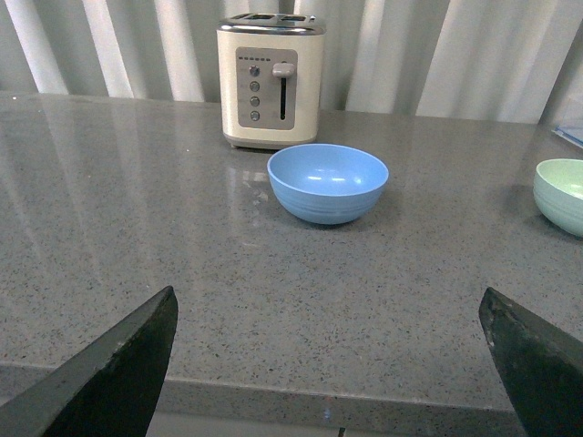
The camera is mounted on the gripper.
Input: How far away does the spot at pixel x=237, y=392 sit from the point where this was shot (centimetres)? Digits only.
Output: 23.8
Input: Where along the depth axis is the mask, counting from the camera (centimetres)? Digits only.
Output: not found
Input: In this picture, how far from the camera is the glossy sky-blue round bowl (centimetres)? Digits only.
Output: 46.6
